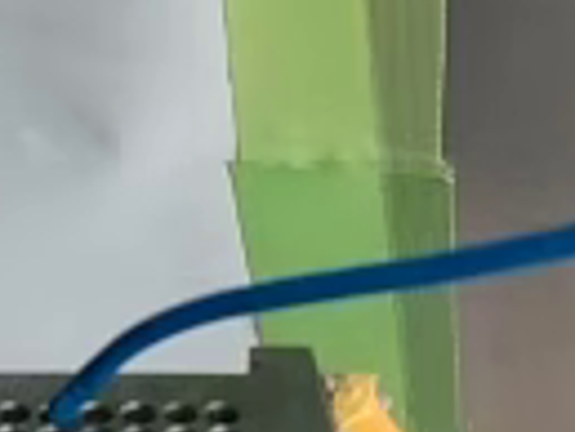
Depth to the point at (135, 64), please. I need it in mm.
265
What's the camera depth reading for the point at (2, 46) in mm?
271
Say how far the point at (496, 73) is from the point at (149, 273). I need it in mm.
96
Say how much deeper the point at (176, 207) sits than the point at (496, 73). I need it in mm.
39
